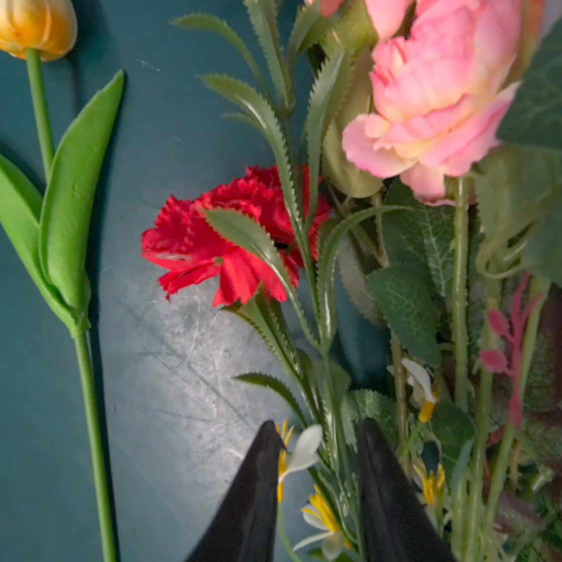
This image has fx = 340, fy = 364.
<question>Which side edge of the image, right or left, would the leafy green stem @ <33, 62> reach if pushed sideways along the longest route out?</question>
<answer>right</answer>
<question>As seen from the camera, a string stretched from the gripper to the bloom @ <23, 10> would run in which direction, left or right?</question>
<answer>left</answer>
